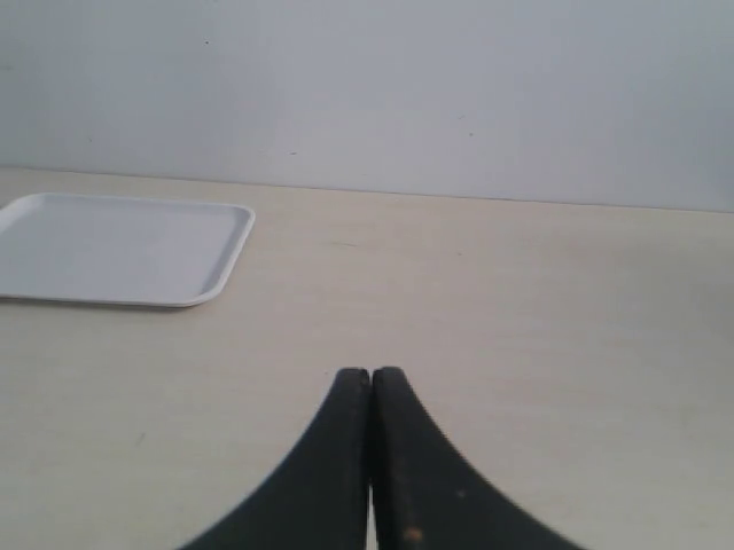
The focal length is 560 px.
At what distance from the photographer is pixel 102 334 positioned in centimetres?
43.6

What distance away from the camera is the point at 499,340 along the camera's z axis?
457mm

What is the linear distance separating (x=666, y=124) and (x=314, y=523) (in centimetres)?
70.0

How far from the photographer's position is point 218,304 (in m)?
0.48

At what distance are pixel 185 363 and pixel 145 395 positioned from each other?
3.8cm

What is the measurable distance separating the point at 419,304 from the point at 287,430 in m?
0.18

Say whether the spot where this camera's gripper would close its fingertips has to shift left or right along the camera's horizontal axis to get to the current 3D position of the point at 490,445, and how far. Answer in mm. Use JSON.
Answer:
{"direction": "right", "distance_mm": 78}

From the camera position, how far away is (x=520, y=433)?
0.37 m

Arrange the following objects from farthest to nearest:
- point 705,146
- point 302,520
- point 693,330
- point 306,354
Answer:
point 705,146
point 693,330
point 306,354
point 302,520

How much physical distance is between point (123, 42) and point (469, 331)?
0.49 m

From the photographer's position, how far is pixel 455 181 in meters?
0.70

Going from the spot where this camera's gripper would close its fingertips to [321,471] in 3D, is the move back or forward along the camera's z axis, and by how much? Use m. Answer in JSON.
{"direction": "back", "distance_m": 0.042}

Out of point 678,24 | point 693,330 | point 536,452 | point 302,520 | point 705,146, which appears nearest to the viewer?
point 302,520

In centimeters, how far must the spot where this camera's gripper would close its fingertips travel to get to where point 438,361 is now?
31.9

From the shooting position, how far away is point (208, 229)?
1.924ft

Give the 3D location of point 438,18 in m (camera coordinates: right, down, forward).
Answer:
(0.077, -0.247, 0.599)

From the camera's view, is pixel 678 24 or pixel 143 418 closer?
pixel 143 418

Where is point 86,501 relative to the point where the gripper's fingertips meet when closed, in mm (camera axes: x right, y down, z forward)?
(-155, 103, 194)

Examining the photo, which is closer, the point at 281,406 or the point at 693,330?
the point at 281,406

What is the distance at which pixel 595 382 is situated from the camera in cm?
42.2

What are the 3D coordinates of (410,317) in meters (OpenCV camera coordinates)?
(0.037, 0.055, 0.475)

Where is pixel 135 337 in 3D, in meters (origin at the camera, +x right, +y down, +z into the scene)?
(-0.175, 0.064, 0.434)

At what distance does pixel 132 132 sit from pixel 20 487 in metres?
0.47

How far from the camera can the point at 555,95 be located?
2.086ft

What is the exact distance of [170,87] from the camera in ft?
2.14

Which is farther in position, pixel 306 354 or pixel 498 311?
pixel 498 311

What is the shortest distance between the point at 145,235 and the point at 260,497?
1.776 feet
